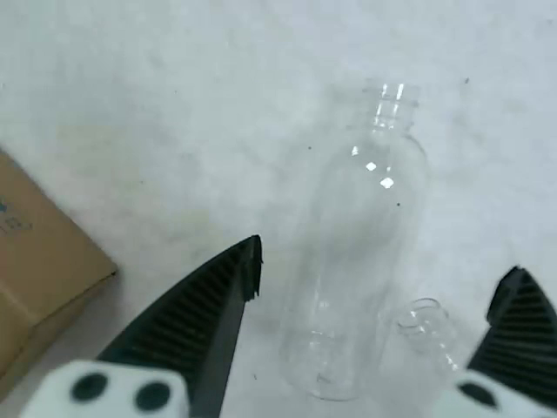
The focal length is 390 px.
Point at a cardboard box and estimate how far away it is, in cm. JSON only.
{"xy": [55, 269], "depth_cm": 16.8}
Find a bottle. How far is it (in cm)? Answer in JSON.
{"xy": [357, 222], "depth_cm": 16.8}
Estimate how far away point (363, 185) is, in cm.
16.5
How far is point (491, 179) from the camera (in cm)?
15.6
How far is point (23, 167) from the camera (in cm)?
18.9
